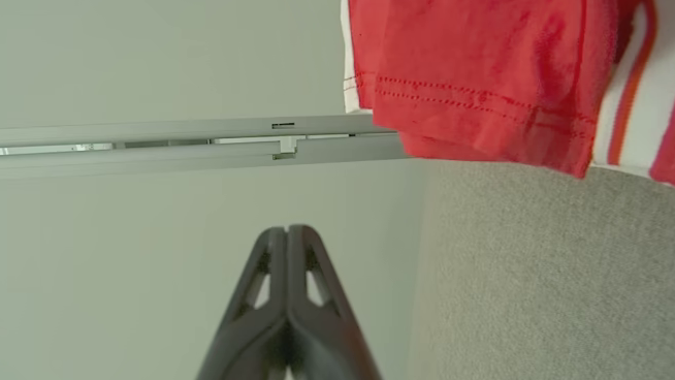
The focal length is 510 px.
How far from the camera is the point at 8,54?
1.608 feet

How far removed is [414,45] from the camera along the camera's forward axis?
15.8cm

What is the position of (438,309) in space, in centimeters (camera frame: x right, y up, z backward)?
(6.6, -8.0, -35.1)

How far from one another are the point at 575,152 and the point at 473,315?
0.17 metres

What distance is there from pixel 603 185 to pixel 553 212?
3.1cm

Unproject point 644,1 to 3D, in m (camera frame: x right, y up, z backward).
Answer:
(0.069, 0.043, -0.124)

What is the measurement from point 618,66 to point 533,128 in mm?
23

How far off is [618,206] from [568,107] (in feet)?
0.18

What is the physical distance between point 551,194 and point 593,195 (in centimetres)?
2.5

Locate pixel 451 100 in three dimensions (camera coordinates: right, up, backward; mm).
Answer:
(32, 26, -152)

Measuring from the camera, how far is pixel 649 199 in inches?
6.35

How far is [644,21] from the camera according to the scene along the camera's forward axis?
12.4 cm

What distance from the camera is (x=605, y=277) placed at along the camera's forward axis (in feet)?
0.60

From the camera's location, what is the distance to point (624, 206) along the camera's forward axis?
171 millimetres

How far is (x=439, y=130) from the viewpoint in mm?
158

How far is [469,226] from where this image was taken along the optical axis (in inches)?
11.46

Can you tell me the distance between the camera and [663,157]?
0.12 metres

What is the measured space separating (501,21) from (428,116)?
0.108ft
